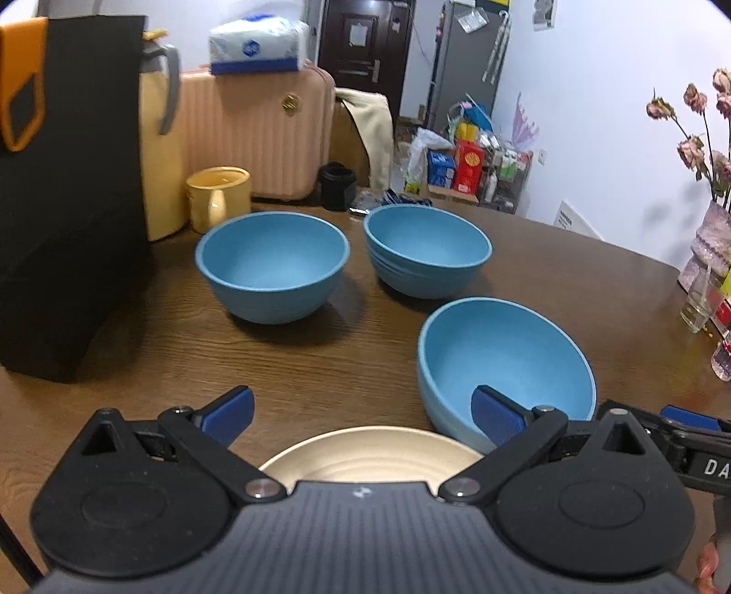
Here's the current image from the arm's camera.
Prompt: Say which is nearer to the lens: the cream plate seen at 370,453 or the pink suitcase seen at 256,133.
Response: In the comparison between the cream plate seen at 370,453 and the pink suitcase seen at 256,133, the closer to the camera is the cream plate.

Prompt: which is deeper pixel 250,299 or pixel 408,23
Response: For pixel 250,299 versus pixel 408,23, the deeper object is pixel 408,23.

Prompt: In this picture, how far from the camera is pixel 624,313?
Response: The z-distance from the camera to pixel 624,313 is 44.5 cm.

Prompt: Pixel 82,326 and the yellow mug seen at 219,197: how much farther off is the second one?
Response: The yellow mug seen at 219,197 is more remote from the camera than pixel 82,326 by 14.8 cm.

